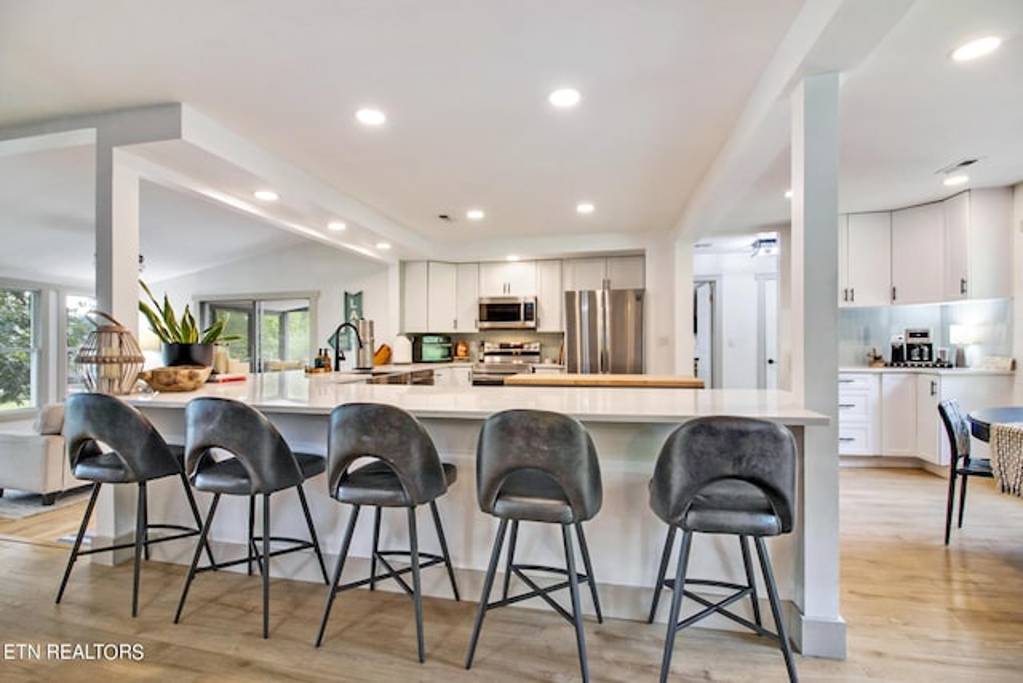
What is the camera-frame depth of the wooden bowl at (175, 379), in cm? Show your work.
Opposite edges: (139, 378), (210, 376)
Physical size parallel to the image plane ≈ 36.7 cm
Size in pixels = sqrt((210 - 139)^2 + (378 - 376)^2) = 71 px
Focal length ≈ 470 px
Distance from the camera = focal length * physical size / size in pixels = 470 * 36.7 / 71 = 242.9 cm
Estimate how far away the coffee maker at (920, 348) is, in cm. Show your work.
Opposite edges: (918, 328), (918, 363)
Physical size parallel to the image plane ≈ 32.9 cm
Size in pixels = 363 - 328 = 35 px
Distance from the camera = focal length * physical size / size in pixels = 470 * 32.9 / 35 = 441.8 cm
